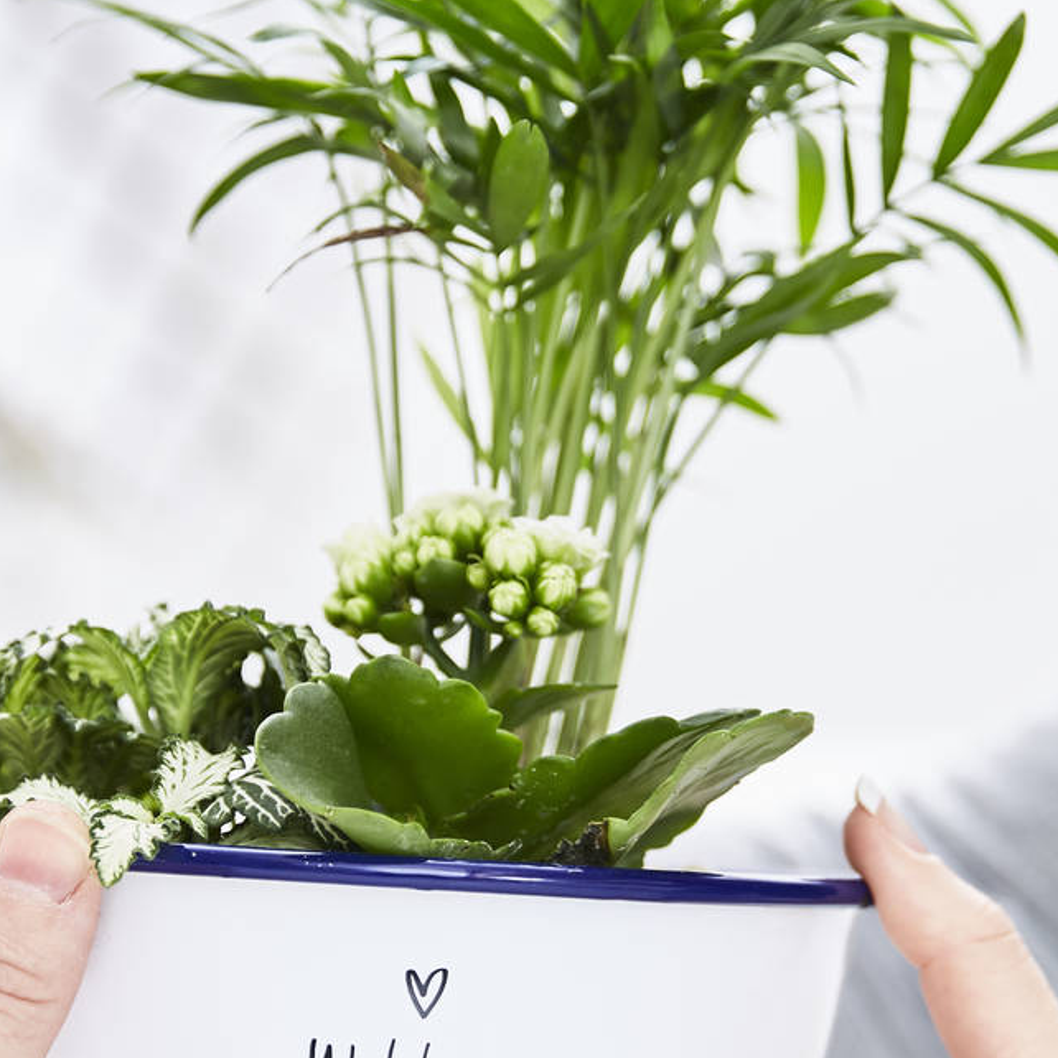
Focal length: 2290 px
Looking at this photo, what's the depth of the flower bud cluster at <468, 572>? In centimetres, please. -> 42.2cm
Find the distance between the blue rim of bowl at <468, 872> and the camera. In centimetres, please. -> 35.6cm
Out of point <628, 948> and point <592, 157>, which is closer in? -> point <628, 948>
What's the as-the-crow-flies distance from the flower bud cluster at <468, 572> to point <592, 157>? In centimetres, please. -> 9.4cm
What's the depth to point <636, 175>? In centimetres, please. -> 44.9cm
